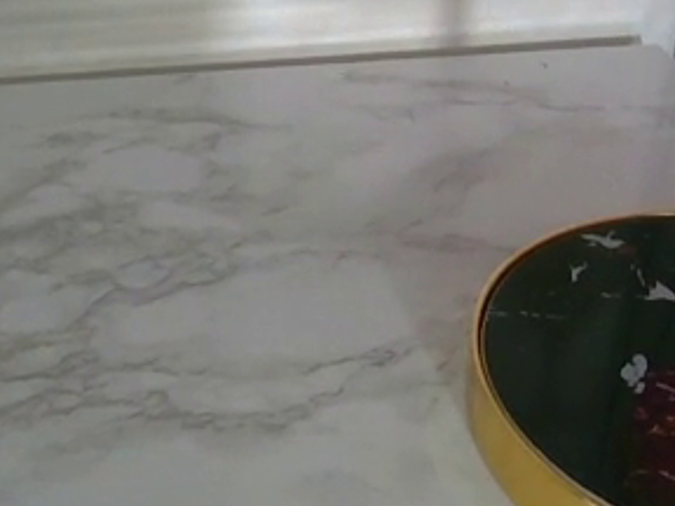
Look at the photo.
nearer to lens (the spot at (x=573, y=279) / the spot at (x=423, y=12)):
spot at (x=573, y=279)
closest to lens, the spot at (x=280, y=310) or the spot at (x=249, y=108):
spot at (x=280, y=310)
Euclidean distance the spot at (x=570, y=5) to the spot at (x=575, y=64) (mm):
43
